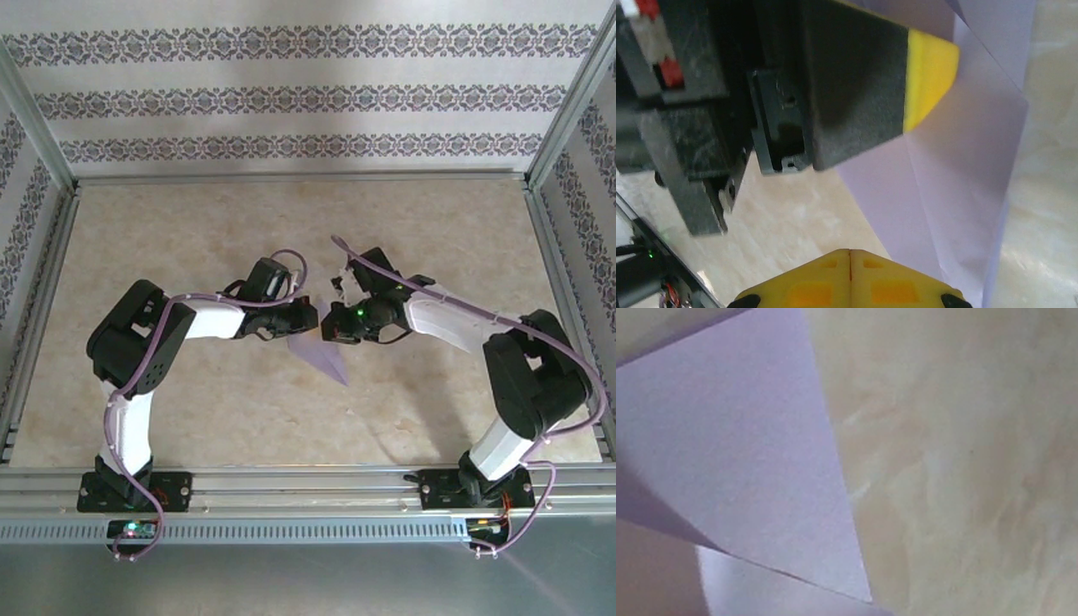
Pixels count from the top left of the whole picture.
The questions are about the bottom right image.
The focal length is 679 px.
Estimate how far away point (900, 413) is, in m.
0.122
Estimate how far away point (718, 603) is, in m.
0.090
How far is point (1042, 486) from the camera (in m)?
0.164
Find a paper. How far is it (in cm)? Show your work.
Pixel: (709, 439)
Endpoints: (655, 527), (729, 312)
Apparent size = √((729 - 655)² + (527 - 312)²) = 227 px
Physical size ≈ 3.0 cm
Depth = focal length · physical size / apparent size = 679 · 3.0 / 227 = 9.0 cm
